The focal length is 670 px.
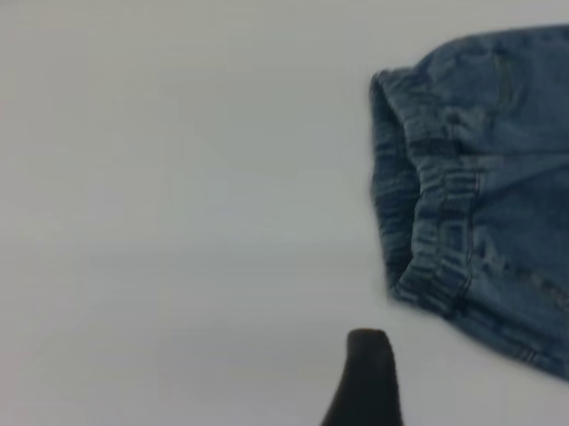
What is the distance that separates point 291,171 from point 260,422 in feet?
0.685

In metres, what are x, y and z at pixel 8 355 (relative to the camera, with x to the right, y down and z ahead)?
(-0.183, 0.095, 0.455)

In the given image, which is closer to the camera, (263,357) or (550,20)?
(263,357)

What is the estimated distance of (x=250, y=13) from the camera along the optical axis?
2.183ft

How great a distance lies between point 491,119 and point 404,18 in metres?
0.155

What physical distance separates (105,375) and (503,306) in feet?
0.899

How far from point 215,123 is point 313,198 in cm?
11.5

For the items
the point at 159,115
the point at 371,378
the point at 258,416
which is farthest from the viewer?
the point at 159,115

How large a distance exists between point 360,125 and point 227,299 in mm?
200

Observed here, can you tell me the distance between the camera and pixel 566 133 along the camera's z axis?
55.9 cm

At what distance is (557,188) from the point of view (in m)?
0.519

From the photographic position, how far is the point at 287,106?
0.592m

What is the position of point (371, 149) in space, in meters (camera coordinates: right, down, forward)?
(0.073, -0.054, 0.564)

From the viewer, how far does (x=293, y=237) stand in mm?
514

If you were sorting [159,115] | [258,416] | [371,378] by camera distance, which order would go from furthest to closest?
[159,115] → [258,416] → [371,378]

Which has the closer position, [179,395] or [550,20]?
[179,395]

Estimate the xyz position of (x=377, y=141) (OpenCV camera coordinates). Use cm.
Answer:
(7.8, -6.0, 56.3)

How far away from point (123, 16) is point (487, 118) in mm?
356

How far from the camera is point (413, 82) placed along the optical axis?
0.601m

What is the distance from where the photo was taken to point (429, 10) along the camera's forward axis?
669 millimetres

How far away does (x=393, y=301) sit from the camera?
0.481 m

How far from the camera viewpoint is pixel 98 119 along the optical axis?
0.582 m

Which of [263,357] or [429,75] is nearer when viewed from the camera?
[263,357]
